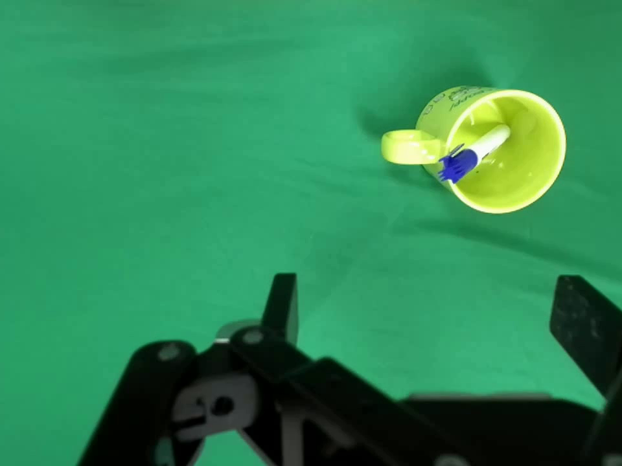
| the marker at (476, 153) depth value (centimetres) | 33.0 |
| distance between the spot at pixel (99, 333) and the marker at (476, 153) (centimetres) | 37.8 |
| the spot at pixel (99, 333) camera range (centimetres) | 46.6 |
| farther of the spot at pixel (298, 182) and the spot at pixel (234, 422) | spot at pixel (298, 182) |
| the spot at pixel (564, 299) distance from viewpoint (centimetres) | 14.8 |
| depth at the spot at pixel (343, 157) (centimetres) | 41.9 |
